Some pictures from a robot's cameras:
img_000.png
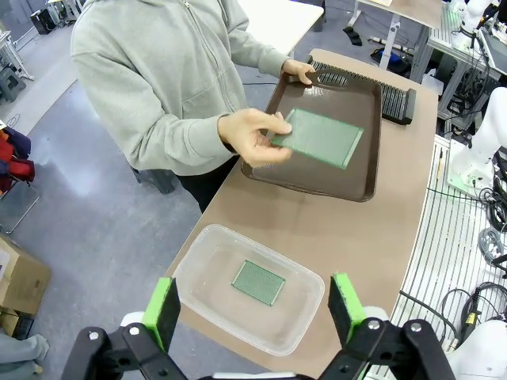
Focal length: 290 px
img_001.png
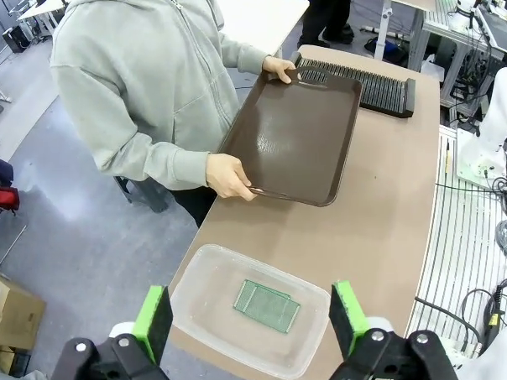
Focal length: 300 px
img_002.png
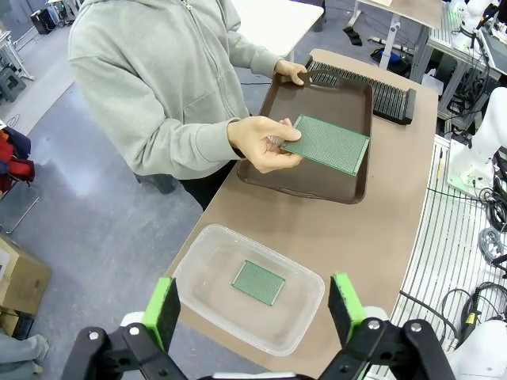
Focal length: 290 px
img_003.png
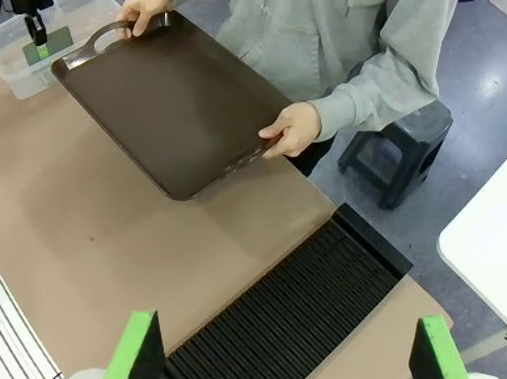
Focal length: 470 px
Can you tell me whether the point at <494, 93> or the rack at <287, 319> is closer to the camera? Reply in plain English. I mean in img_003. the rack at <287, 319>
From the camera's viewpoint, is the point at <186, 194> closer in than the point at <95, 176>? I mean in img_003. yes
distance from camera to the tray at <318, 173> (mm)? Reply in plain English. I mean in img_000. It's roughly 656 mm from the lens.
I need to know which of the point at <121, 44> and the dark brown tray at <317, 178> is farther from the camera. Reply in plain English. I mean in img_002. Probably the dark brown tray at <317, 178>.
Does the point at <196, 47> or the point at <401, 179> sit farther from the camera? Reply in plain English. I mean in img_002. Farther: the point at <401, 179>
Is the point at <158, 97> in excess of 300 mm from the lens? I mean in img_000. yes
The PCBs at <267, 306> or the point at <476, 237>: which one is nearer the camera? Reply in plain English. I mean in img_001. Going with the PCBs at <267, 306>.
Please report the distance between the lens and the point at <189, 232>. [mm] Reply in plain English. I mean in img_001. Close to 1783 mm.
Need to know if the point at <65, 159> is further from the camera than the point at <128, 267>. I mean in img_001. yes
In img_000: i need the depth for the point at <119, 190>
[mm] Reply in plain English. Approximately 1920 mm.
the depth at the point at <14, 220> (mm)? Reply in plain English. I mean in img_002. About 1858 mm from the camera.
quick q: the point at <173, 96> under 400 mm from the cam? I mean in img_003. no
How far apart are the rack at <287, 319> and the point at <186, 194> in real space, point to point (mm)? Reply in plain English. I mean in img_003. Best guess: 278 mm.
